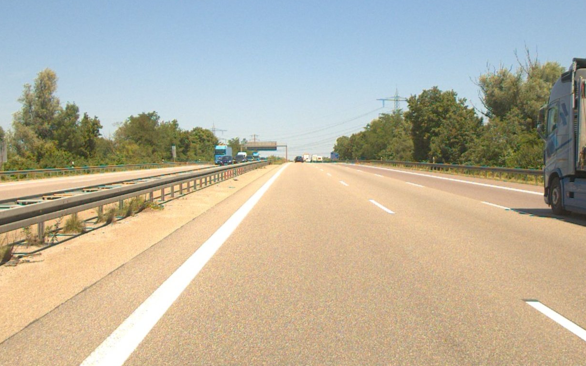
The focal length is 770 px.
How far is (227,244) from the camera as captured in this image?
12.8 metres

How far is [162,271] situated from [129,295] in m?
1.62

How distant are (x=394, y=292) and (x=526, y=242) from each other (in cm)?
586

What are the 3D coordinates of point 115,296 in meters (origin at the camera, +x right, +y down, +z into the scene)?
(-1.87, 1.14, 8.28)

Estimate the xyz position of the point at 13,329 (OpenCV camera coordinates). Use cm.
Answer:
(-242, 120, 684)

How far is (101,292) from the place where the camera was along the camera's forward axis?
841 cm

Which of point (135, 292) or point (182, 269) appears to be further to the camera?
point (182, 269)

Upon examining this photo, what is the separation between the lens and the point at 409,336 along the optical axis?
649 cm

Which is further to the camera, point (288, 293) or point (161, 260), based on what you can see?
point (161, 260)

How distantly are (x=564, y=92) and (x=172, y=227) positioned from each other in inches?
439

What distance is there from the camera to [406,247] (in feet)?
41.9

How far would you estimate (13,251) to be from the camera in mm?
11036

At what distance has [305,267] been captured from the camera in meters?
10.4

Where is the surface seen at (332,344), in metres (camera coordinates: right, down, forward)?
(0.32, 1.24, 6.31)

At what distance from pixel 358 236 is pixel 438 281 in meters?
5.00

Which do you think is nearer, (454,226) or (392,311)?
(392,311)

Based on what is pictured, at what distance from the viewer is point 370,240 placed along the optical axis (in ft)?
45.1

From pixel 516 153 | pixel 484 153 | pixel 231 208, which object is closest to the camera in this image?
pixel 231 208

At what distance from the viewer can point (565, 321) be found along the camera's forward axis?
7.18m

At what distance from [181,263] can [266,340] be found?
4447 millimetres

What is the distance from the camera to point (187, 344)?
620 cm

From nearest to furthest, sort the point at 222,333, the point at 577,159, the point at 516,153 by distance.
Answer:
the point at 222,333, the point at 577,159, the point at 516,153

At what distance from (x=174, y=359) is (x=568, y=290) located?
5074 mm
